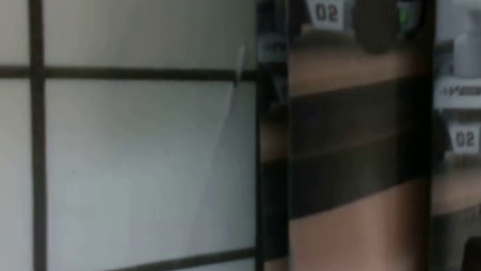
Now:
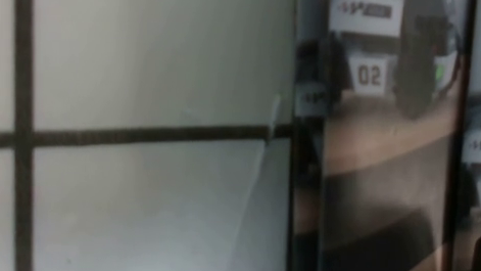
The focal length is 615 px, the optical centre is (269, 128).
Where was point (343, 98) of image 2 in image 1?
[303, 32]
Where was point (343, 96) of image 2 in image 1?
[303, 30]
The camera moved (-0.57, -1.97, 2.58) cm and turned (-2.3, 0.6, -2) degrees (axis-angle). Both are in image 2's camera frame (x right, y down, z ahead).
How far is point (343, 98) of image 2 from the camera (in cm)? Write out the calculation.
Same point in image 1: (303, 32)
Lens distortion: small
Corrected for the turn = (303, 32) rotated by (2.3, -0.6, 2) degrees = (301, 8)
Shift in y = 8 - 98 = -90 px
Pixels from centre = 8 - 128 = -120 px
Depth = (focal length * move down - pixels from centre * move ahead) / shift = (615 * (-1.97) - (-120) * 2.58) / (-90) = (-1211.55 - (-309.6)) / (-90) = -901.95 / (-90) = 10.0 cm
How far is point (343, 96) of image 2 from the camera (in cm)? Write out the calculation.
Same point in image 1: (303, 30)
Lens distortion: small
Corrected for the turn = (303, 30) rotated by (2.3, -0.6, 2) degrees = (301, 6)
Shift in y = 6 - 96 = -90 px
Pixels from centre = 6 - 128 = -122 px
Depth = (focal length * move down - pixels from centre * move ahead) / shift = (615 * (-1.97) - (-122) * 2.58) / (-90) = (-1211.55 - (-314.76)) / (-90) = -896.79 / (-90) = 10.0 cm
